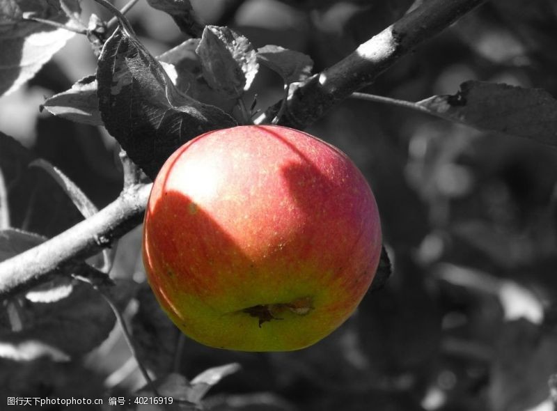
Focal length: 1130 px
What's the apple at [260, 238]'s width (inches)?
2.7 inches

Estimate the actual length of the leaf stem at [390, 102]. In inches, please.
1.1 inches

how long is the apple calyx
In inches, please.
0.9 inches

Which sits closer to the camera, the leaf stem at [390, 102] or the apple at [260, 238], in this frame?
The apple

